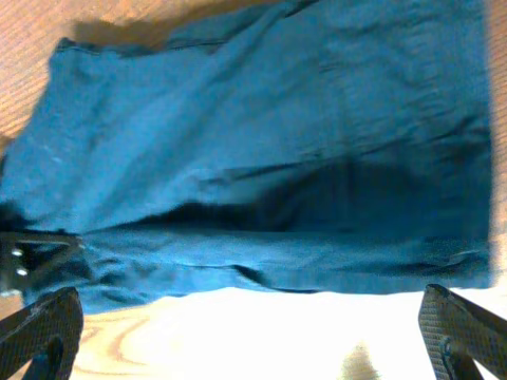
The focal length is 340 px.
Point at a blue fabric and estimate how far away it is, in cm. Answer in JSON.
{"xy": [257, 158], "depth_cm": 31.3}
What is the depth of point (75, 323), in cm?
9.4
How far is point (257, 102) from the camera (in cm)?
29.9
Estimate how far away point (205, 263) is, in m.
0.32
